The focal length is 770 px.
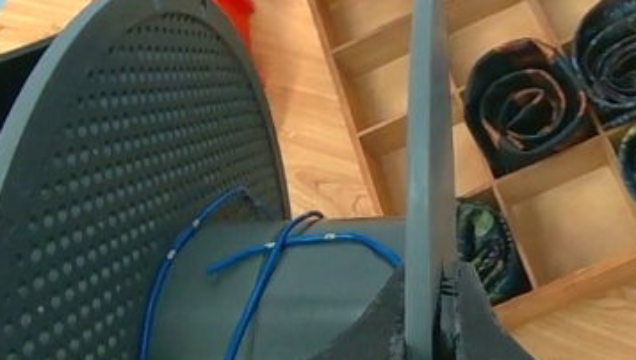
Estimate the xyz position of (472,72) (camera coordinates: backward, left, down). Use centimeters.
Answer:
(-53.0, -11.0, -7.6)

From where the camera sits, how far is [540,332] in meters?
0.52

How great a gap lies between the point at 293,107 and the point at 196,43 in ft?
1.66

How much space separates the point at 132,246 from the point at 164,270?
1.2 cm

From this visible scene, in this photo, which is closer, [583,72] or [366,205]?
[583,72]

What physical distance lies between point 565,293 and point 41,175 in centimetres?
41.9

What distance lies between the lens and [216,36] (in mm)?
199

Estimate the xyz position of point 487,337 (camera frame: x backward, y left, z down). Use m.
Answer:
(-0.100, -0.023, 0.021)

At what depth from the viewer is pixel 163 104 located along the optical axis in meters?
0.17

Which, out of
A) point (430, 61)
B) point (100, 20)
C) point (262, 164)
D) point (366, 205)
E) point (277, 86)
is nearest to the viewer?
point (430, 61)

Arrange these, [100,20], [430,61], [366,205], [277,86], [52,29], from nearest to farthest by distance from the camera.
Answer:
[430,61] < [100,20] < [366,205] < [277,86] < [52,29]

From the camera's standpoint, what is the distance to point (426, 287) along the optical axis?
0.11 metres

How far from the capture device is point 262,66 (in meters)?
0.73

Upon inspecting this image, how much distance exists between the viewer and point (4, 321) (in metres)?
0.12

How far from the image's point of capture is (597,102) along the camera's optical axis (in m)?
0.50

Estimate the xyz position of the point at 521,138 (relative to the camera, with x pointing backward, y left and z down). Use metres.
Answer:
(-0.521, -0.142, -0.029)

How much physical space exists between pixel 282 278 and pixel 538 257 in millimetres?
409

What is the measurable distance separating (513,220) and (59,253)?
0.43m

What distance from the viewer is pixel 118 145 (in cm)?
15.5

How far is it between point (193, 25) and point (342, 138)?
1.562 feet

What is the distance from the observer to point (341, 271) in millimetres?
165

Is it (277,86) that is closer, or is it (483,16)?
(483,16)

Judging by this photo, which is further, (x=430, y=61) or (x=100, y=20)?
(x=100, y=20)
